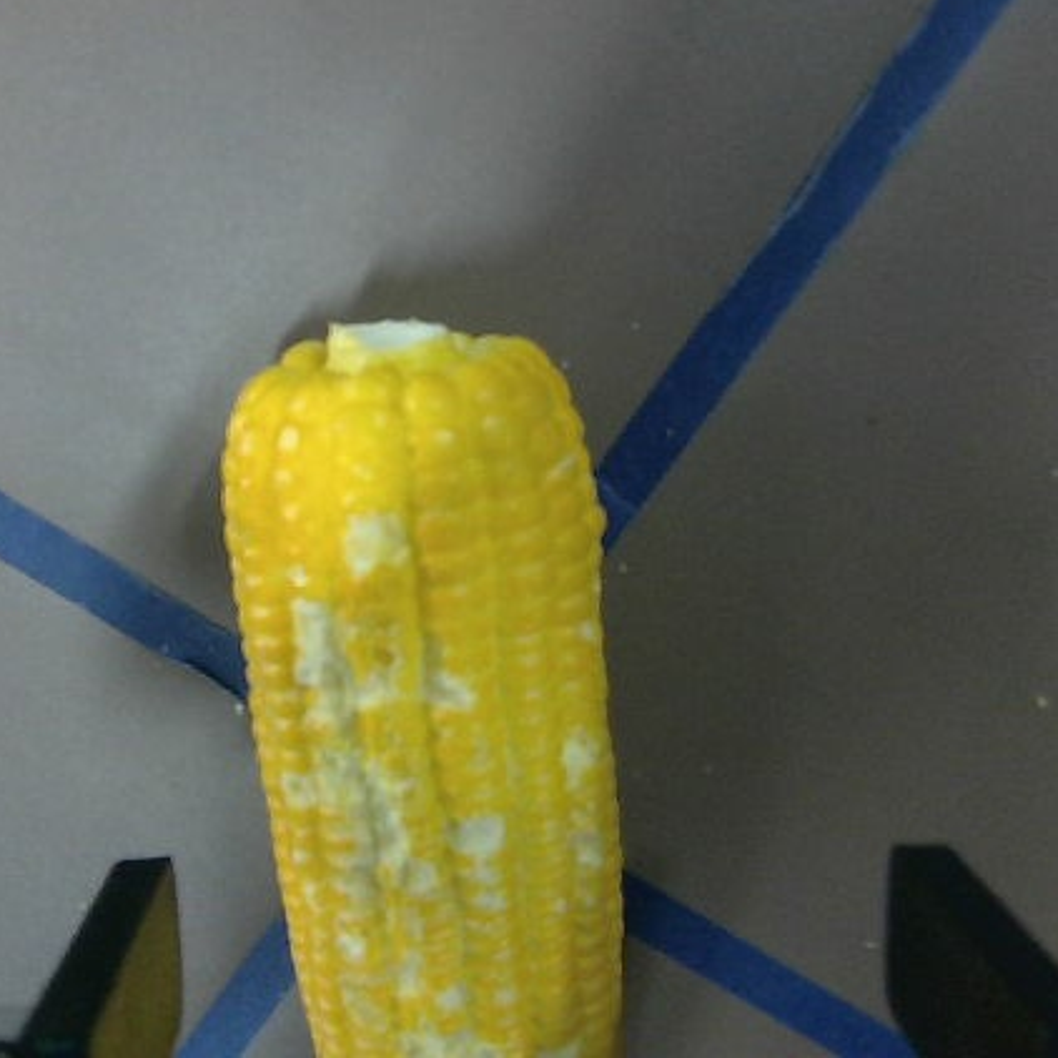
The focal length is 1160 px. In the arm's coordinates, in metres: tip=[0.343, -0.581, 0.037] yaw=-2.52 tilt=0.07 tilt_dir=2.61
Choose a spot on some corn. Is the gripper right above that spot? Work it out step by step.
Corn: at (412, 505)
Going straight down, the gripper lands at: (523, 877)
Gap right in the image ≈ -0.013 m
Gap up in the image ≈ 0.055 m
Image right, in the arm's axes = (cos(yaw), sin(yaw)) = (cos(-2.52), sin(-2.52)) = (-0.813, -0.582)
Image up, in the arm's axes = (-sin(yaw), cos(yaw)) = (0.582, -0.813)
Move = gap right * image right + gap up * image up = -0.013 * (-0.813, -0.582) + 0.055 * (0.582, -0.813) = (0.043, -0.037) m
Goal = tip + move = (0.343, -0.581) + (0.043, -0.037) = (0.386, -0.618) m
Length of the move = sqrt(0.043^2 + (-0.037)^2) = 0.057 m
Lined up (within 0.02 m)? 0.057 >= 0.02, so no
